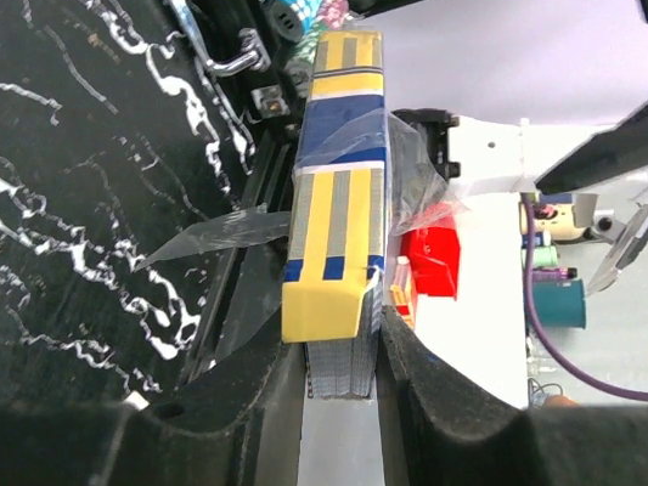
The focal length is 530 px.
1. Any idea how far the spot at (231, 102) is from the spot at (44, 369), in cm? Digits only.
24.6
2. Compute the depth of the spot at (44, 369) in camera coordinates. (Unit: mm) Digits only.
244
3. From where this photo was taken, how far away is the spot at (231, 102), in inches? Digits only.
16.4
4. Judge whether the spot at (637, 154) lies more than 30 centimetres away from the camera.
No
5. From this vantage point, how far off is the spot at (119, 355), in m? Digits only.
0.289
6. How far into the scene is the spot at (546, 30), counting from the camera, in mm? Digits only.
663
